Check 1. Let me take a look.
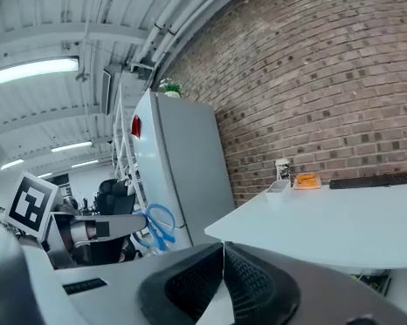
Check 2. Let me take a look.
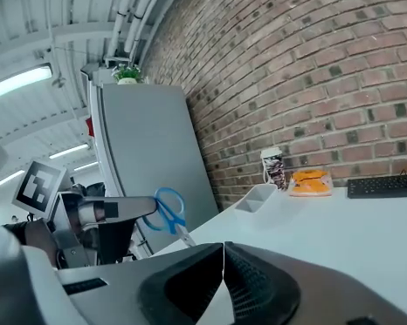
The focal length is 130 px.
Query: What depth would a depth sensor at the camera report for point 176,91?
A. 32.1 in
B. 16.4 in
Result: A.
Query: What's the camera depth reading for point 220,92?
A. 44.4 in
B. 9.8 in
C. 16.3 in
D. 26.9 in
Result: D.
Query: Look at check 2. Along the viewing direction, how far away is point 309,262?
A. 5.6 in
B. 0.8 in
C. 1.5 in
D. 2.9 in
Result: A.
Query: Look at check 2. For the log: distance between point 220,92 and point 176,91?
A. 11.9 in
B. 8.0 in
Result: A.
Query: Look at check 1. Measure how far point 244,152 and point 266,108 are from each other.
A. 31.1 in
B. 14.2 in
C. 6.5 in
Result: B.
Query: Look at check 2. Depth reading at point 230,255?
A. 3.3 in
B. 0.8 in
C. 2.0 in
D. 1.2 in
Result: A.
